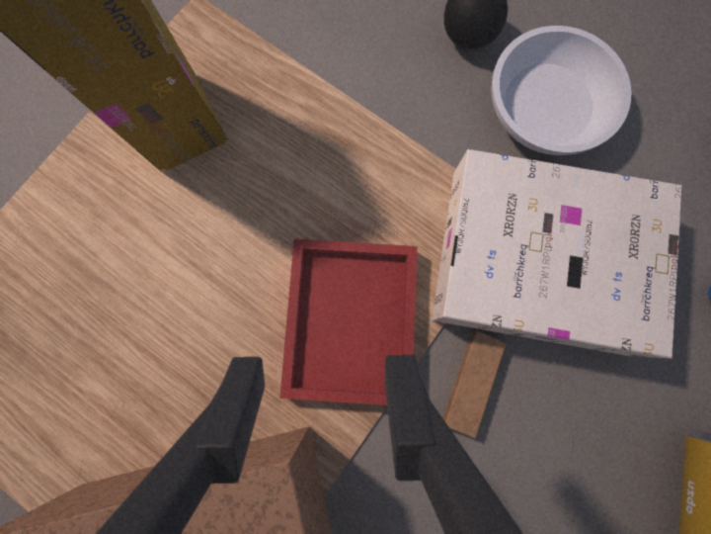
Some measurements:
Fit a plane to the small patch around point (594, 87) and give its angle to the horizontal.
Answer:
about 48 degrees
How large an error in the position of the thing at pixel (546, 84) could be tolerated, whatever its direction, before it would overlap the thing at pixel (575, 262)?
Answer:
about 1.6cm
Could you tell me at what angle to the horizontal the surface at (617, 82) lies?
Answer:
about 77 degrees
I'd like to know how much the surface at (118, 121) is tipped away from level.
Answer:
about 90 degrees
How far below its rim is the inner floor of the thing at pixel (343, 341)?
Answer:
about 0.9cm
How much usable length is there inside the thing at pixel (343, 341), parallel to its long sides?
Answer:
about 9.0cm
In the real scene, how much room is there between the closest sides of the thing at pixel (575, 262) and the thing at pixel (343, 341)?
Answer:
about 1.3cm
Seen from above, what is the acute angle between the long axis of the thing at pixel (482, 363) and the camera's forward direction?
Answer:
about 22 degrees
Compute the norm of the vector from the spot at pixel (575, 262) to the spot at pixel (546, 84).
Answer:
about 14.4cm
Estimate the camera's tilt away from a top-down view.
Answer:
about 10 degrees
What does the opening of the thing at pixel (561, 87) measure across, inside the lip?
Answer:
about 8.5cm
